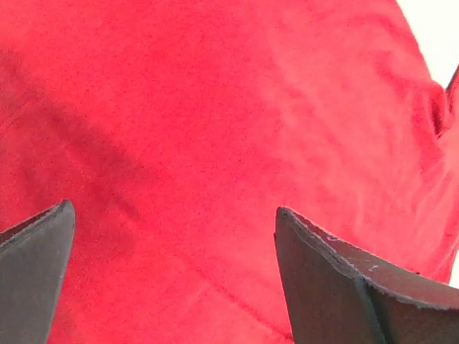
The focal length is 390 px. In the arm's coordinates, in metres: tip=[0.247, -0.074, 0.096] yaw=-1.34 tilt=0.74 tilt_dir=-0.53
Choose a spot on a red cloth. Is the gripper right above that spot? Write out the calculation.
Red cloth: at (186, 81)
Going straight down, the gripper lands at: (97, 151)
Error right in the image ≈ 0.057 m
Error up in the image ≈ 0.035 m
Image right, in the arm's axes = (cos(yaw), sin(yaw)) = (cos(-1.34), sin(-1.34)) = (0.229, -0.973)
Image up, in the arm's axes = (-sin(yaw), cos(yaw)) = (0.973, 0.229)
Move = error right × image right + error up × image up = 0.057 × (0.229, -0.973) + 0.035 × (0.973, 0.229) = (0.047, -0.047) m
New position = tip + move = (0.247, -0.074) + (0.047, -0.047) = (0.294, -0.121) m
Distance to move = √(0.047² + (-0.047)²) = 0.066 m
Lined up (within 0.02 m)? 0.066 ≥ 0.02, so no
